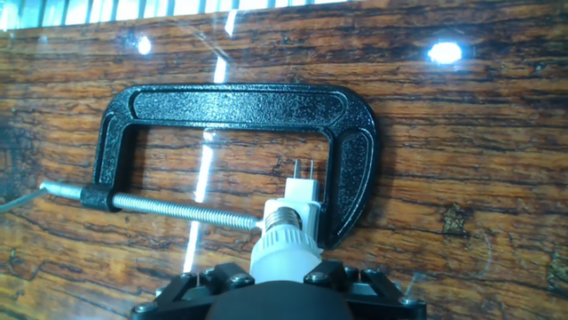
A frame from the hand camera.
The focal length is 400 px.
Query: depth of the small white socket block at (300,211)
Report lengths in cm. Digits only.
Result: 30.9
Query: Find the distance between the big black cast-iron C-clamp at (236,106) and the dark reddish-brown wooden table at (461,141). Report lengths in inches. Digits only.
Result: 7.8
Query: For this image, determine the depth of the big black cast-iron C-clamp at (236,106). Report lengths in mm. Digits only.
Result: 376
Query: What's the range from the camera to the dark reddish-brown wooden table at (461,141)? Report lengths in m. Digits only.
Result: 0.314
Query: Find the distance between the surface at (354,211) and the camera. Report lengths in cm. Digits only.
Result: 32.2
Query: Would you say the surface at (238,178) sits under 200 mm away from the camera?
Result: No
